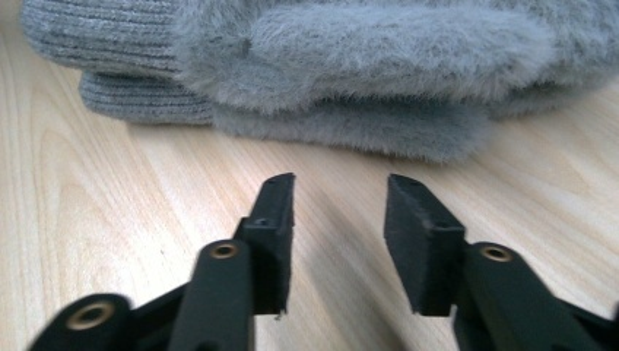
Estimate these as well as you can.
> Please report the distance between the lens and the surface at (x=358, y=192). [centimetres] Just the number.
13.0
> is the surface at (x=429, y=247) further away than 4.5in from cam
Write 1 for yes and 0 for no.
0
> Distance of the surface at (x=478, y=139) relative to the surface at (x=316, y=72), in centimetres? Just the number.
7.0
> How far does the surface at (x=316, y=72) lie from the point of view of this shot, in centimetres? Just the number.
10.2
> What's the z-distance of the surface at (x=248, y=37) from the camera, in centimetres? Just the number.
10.4
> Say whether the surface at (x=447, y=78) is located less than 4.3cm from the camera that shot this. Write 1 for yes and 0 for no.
0
